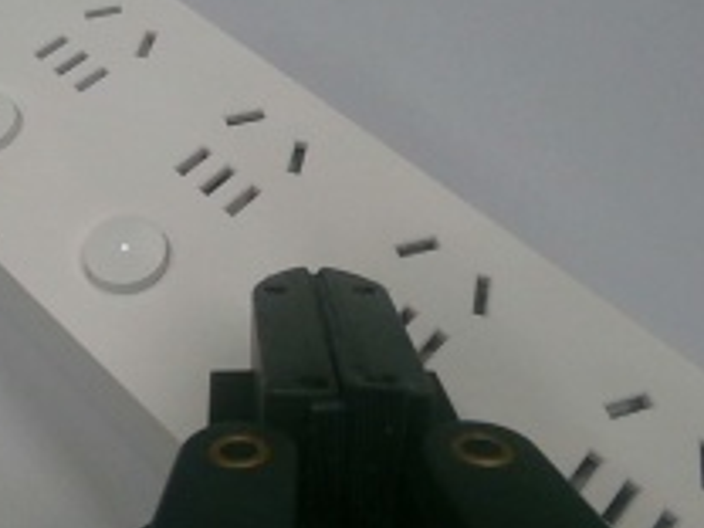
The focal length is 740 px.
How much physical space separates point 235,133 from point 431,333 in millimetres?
53

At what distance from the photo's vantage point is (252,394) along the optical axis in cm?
8.2

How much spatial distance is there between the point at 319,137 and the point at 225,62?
27 millimetres

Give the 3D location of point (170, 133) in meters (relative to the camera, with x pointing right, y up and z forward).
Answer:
(-0.035, 0.025, 0.138)

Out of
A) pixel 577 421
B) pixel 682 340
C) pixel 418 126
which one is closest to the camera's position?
pixel 577 421

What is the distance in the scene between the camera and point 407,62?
0.659 feet

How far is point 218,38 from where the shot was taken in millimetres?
152

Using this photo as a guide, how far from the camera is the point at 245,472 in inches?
2.58

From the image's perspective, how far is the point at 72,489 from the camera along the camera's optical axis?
0.430 ft

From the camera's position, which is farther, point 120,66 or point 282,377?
point 120,66

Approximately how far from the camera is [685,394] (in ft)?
0.410

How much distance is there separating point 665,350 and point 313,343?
7.3cm

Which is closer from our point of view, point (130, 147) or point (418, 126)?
point (130, 147)

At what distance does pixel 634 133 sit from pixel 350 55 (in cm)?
7.4

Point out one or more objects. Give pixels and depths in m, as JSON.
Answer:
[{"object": "strip", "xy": [262, 198], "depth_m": 0.133}]

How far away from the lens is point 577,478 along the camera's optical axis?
118 millimetres

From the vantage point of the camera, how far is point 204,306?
0.396 ft

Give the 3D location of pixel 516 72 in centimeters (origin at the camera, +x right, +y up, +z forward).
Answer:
(4.2, 5.0, 20.4)
